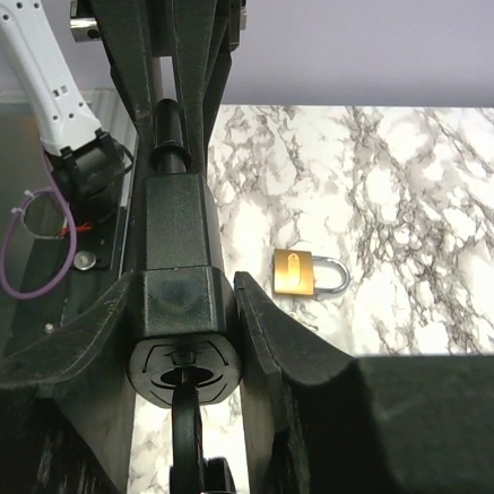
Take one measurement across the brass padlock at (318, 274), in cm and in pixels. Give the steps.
Actual span ~ 10.5 cm
Edge pixels: (273, 270), (350, 278)
Span in the image = sqrt((350 - 273)**2 + (278 - 270)**2) = 77 px
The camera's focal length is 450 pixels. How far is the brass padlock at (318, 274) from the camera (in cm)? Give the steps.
Depth = focal length * actual span / span in the image = 450 * 10.5 / 77 = 61.4 cm
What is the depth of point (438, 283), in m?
0.589
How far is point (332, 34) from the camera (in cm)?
73.3
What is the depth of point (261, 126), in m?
0.775
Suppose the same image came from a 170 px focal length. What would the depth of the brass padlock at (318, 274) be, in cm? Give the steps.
Depth = focal length * actual span / span in the image = 170 * 10.5 / 77 = 23.2 cm
